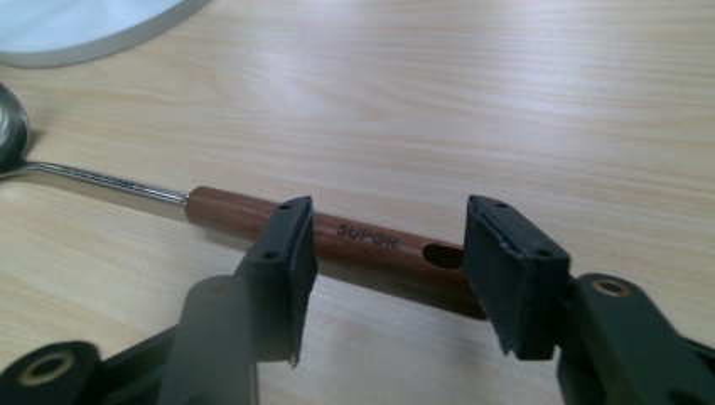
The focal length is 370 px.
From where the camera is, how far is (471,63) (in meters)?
0.203

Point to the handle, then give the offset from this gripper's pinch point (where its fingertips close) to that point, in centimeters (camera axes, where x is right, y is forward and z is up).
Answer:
[371,242], offset (-0.4, 1.5, -0.7)

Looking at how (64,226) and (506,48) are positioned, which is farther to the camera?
(506,48)

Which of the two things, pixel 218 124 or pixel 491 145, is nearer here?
pixel 491 145

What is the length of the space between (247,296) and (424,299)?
0.079 m

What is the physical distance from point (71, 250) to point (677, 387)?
204 millimetres

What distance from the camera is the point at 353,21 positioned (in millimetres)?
245

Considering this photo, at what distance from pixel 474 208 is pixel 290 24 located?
0.708ft

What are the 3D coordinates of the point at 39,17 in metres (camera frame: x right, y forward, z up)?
(-0.253, 0.291, 0.147)

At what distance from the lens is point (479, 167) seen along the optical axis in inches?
6.32

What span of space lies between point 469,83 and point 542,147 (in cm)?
5.4

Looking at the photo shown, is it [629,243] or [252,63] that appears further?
[252,63]

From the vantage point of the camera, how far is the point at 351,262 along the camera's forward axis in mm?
129

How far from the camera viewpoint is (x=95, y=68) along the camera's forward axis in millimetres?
254

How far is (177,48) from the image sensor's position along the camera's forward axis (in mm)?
255

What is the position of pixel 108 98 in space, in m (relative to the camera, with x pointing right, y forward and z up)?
(-0.157, 0.230, 0.065)

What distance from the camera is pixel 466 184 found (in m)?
0.156

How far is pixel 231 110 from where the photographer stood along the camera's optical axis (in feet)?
0.676
